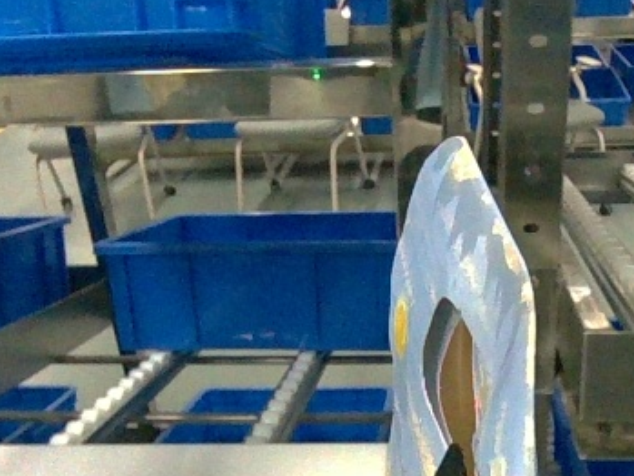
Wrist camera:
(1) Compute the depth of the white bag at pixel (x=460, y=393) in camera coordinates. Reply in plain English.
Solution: From where the picture was taken, the white bag at pixel (x=460, y=393) is about 0.116 meters away.
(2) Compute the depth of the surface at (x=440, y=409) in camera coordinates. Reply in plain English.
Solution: From where the picture was taken, the surface at (x=440, y=409) is about 0.120 meters away.
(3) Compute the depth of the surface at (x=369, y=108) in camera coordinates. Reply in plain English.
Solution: From where the picture was taken, the surface at (x=369, y=108) is about 0.541 meters away.
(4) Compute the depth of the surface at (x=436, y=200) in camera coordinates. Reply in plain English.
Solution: From where the picture was taken, the surface at (x=436, y=200) is about 0.130 meters away.
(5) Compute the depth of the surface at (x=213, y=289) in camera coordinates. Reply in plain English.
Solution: From where the picture was taken, the surface at (x=213, y=289) is about 1.114 meters away.
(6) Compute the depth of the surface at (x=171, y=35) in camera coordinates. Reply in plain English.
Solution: From where the picture was taken, the surface at (x=171, y=35) is about 0.537 meters away.
